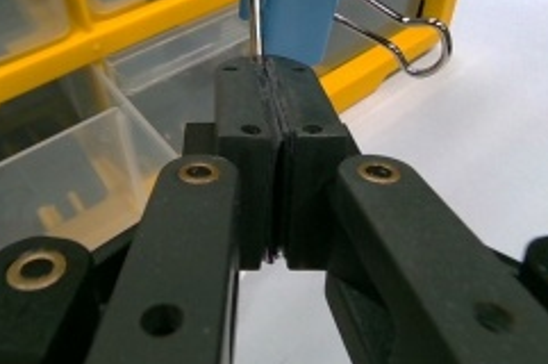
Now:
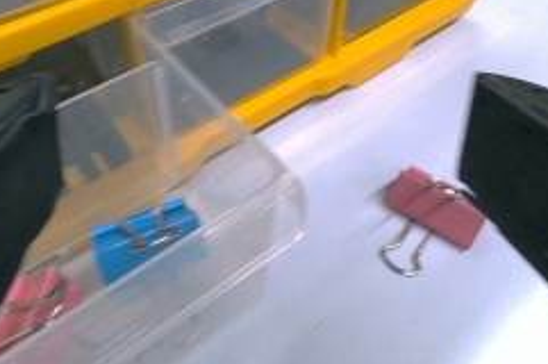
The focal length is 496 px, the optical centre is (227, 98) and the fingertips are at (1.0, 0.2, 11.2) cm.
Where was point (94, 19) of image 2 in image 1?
[58, 69]
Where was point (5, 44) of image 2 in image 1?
out of view
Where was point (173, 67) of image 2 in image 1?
[134, 113]
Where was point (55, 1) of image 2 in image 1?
[23, 53]
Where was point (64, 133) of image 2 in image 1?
[40, 174]
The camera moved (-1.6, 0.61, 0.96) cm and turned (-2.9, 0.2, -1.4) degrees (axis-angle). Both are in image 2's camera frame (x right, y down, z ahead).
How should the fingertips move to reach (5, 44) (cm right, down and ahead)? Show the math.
Match in image 1: out of view, so can't triangulate
Depth by eye ≈ 16.2 cm
Right of the camera = (x - centre x) · depth / focal length = (5 - 227) · 16.2 / 496 = -7.3 cm
Down from the camera = (y - centre y) · depth / focal length = (44 - 98) · 16.2 / 496 = -1.8 cm
Offset = (right, down, depth) - fingertips = (-7.3, -1.8, 16.2) - (1.0, 0.2, 11.2) = (-8.3, -2.0, 5.0) cm
Would closing now pinch that exact spot? no
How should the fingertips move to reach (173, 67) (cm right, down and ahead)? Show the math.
Match in image 1: (134, 113)
Lens distortion: small
Corrected for the turn = (134, 113) rotated by (2.9, -0.2, 1.4) degrees = (132, 86)
Shift in x = 132 - 173 = -41 px
Pixels from centre = 132 - 227 = -95 px
Depth = (focal length · move right - pixels from centre · move ahead) / shift = (496 · (-1.6) - (-95) · 0.96) / (-41) = (-793.6 - (-91.2)) / (-41) = -702.4 / (-41) = 17.1 cm
Right of the camera = (x - centre x) · depth / focal length = (173 - 227) · 17.1 / 496 = -1.9 cm
Down from the camera = (y - centre y) · depth / focal length = (67 - 98) · 17.1 / 496 = -1.1 cm
Offset = (right, down, depth) - fingertips = (-1.9, -1.1, 17.1) - (1.0, 0.2, 11.2) = (-2.9, -1.3, 5.9) cm
Would closing now pinch that exact spot? no
